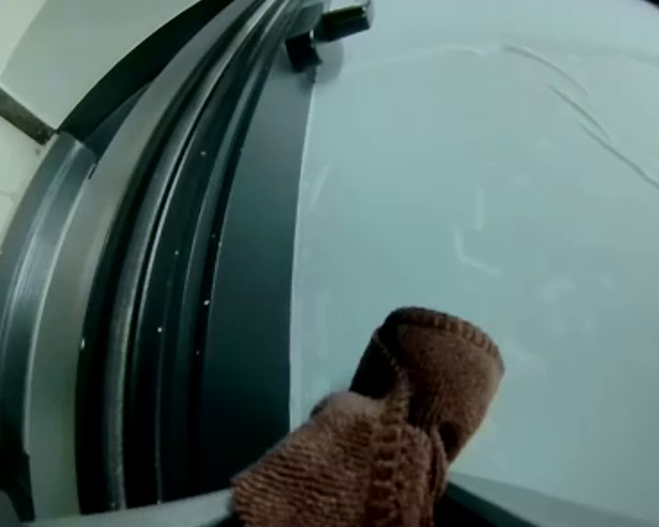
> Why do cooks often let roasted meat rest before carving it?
Resting helps the meat hold on to its juices when it is cut.
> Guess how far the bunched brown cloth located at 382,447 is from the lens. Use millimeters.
60 millimeters.
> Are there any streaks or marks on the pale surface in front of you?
Yes, there are some faint streaks and smudges on it.
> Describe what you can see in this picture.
A bunched brown cloth rests near a smooth, pale surface with faint smudges and streaks, beside a dark edge and several long dark and grey strips that look curved through the lens.
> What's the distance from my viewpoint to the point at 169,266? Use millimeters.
86 millimeters.
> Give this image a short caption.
A brown cloth against a pale, streaky panel with dark edging.
